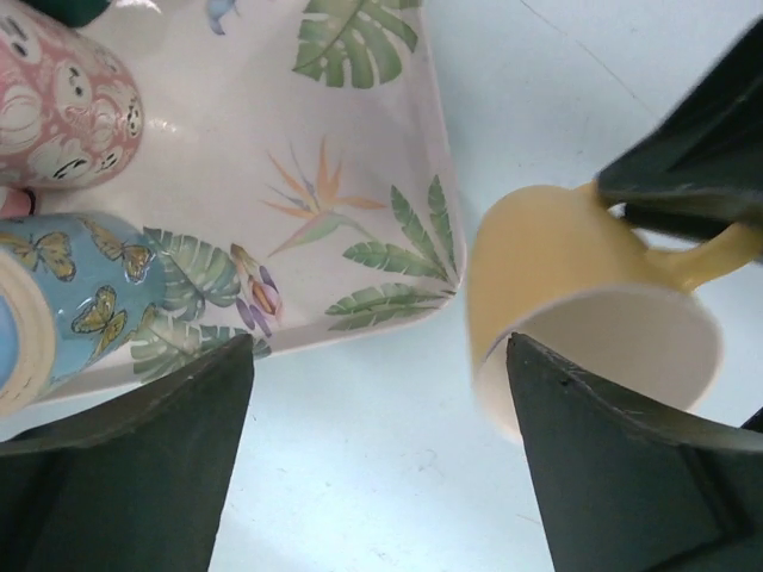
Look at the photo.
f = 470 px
Input: To slide the blue butterfly mug @ 80,274 away from the yellow mug @ 563,274, which way do I push it, left or right, from the camera's view? Format: JSON
Output: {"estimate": "left"}
Input: Plotting raw top-origin pixel (x, y) centers on a standard y-up chart, which point sits nearer the chart's top, the yellow mug @ 563,274 or the pink mug @ 69,101? Format: JSON
Output: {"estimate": "the yellow mug"}
Input: Moving rightward in the image from the pink mug @ 69,101, is the gripper heading away from or toward the yellow mug @ 563,274? Format: JSON
Output: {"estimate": "toward"}
Input: Relative to the blue butterfly mug @ 80,274, is the camera's pointing error a rightward one? Format: JSON
Output: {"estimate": "yes"}
